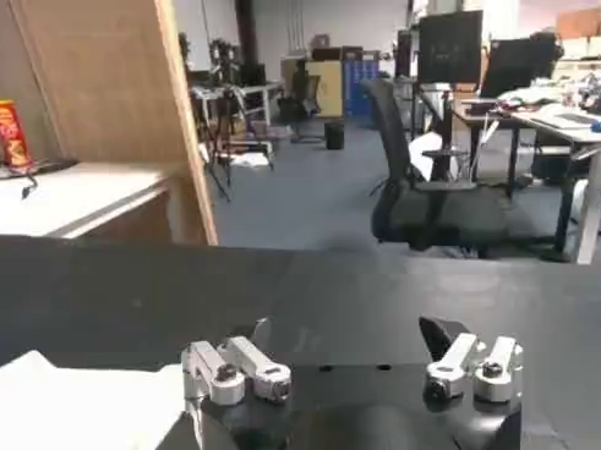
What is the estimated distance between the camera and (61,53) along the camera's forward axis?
4.762 ft

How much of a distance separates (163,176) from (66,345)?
2.754 ft

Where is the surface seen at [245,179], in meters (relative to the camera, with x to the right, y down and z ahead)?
(-0.576, -0.485, 4.295)

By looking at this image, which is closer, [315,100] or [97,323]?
[97,323]

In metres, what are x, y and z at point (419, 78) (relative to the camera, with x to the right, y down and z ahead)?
(0.666, -0.817, 2.198)

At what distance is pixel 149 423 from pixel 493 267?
0.44m

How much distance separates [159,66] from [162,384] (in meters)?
1.34

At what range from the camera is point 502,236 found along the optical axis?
1.50 m

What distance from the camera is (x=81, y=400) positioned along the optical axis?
0.35m

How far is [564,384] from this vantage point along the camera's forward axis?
0.32m

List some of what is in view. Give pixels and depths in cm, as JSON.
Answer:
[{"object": "shirt", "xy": [44, 399], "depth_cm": 35.8}]

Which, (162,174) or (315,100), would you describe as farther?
(315,100)

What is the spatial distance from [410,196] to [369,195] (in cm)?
203.3

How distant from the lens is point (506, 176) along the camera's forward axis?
3383 mm

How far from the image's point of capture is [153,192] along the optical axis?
1.17 meters

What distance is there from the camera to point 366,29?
252.60 inches

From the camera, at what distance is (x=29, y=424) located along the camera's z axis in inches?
13.04

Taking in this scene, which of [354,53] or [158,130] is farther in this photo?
[354,53]
